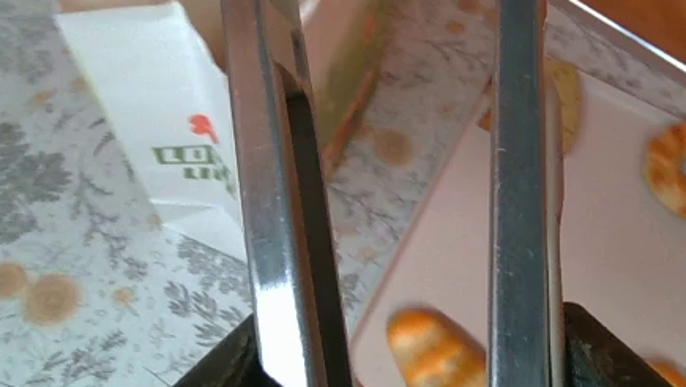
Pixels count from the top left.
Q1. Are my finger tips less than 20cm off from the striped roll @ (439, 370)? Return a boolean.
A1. False

